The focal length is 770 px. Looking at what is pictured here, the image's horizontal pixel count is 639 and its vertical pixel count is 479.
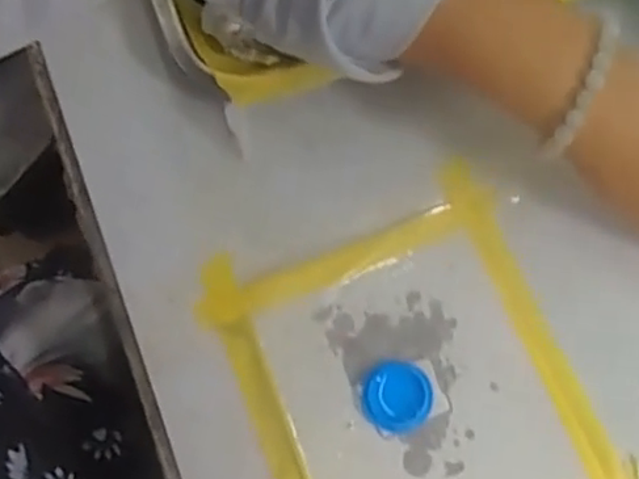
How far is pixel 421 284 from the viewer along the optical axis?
0.344 m

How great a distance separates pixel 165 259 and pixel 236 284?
0.114 feet

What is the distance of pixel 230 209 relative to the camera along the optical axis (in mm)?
368

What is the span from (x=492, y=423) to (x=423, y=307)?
5.8cm

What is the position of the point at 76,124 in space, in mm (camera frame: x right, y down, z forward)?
(-121, -57, 392)

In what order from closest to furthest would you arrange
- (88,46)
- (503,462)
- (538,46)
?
(538,46)
(503,462)
(88,46)

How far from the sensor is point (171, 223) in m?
0.366

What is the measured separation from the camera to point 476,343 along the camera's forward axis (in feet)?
1.101

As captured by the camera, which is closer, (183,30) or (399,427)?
(399,427)

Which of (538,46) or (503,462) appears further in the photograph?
(503,462)

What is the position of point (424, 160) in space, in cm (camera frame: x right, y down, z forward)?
(5.0, -3.7, 36.2)

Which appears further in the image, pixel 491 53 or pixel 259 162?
pixel 259 162

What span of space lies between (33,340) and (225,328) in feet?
0.505

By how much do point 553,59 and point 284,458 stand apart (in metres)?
0.195

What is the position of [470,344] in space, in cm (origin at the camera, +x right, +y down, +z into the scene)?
(6.6, 4.6, 33.6)

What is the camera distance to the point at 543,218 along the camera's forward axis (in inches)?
13.80

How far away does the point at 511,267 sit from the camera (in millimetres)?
349

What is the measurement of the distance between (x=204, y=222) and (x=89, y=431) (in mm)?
138

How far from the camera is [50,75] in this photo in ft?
1.328

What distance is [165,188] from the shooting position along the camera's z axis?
0.372 meters

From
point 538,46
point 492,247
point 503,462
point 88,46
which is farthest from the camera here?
point 88,46

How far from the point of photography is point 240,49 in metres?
0.380

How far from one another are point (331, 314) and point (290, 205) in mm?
58
